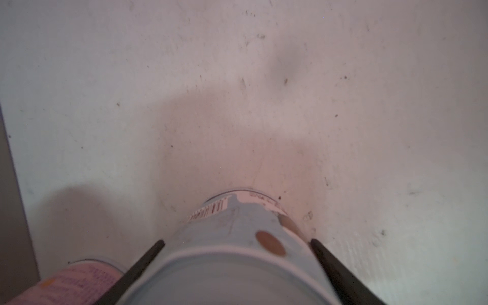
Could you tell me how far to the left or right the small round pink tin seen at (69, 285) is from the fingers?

0.088 m left

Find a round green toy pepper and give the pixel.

The camera can't see the round green toy pepper from here.

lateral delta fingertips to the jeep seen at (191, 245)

I can't spot any jeep.

